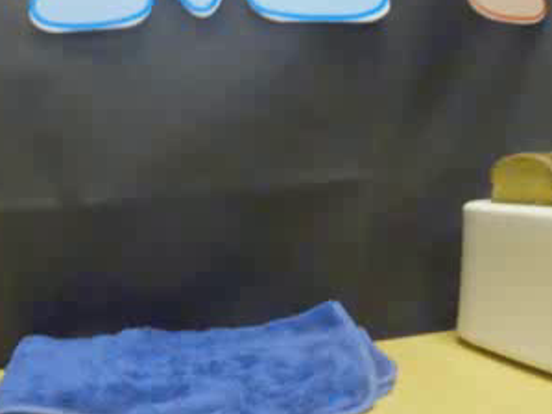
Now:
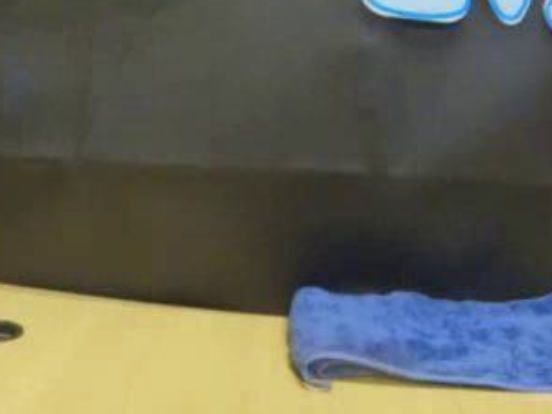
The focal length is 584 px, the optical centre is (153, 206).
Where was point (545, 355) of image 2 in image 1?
[290, 383]
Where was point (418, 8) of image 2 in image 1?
[93, 17]
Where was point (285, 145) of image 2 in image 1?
out of view
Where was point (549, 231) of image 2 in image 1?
[293, 238]
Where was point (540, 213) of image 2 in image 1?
[276, 219]
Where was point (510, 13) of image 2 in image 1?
[202, 4]
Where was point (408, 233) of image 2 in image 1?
[121, 264]
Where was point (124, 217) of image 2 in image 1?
out of view
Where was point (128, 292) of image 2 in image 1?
out of view
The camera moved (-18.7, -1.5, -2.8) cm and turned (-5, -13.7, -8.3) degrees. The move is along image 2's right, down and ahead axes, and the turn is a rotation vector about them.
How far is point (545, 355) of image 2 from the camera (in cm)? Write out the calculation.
Match in image 1: (290, 383)
Lens distortion: too large to triangulate
Depth: about 48.1 cm
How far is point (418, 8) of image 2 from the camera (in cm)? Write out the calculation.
Match in image 1: (93, 17)
Lens distortion: too large to triangulate
Depth: about 57.6 cm
